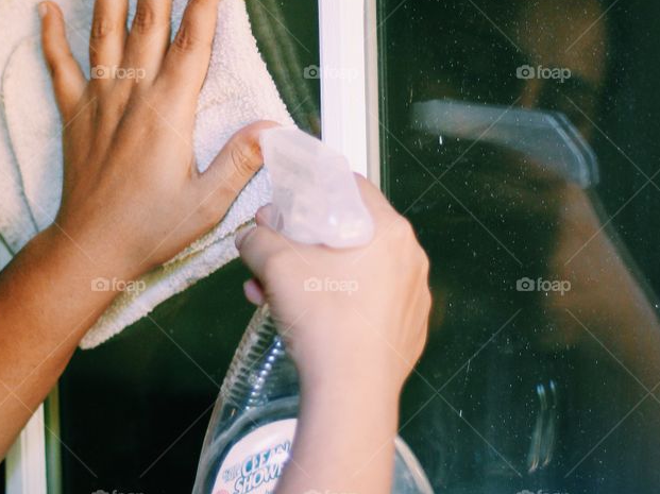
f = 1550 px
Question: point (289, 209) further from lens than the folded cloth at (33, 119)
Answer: no

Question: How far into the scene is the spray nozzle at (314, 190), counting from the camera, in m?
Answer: approx. 0.679 metres

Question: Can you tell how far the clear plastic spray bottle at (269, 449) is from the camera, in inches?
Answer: approx. 29.0 inches

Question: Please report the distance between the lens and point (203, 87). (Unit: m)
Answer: approx. 0.754 metres

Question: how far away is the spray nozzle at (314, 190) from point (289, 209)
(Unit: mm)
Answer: approx. 13 millimetres

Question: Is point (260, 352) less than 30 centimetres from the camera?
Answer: no

